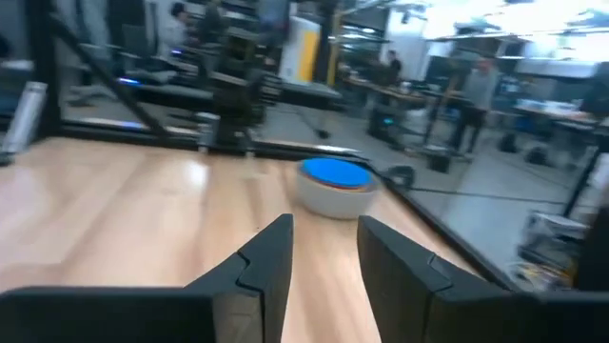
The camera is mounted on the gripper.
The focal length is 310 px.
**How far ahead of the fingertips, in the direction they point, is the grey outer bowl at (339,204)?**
36 centimetres

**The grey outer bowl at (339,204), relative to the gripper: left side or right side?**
right

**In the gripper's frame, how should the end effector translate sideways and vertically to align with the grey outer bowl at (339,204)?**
right 5 centimetres and down 17 centimetres

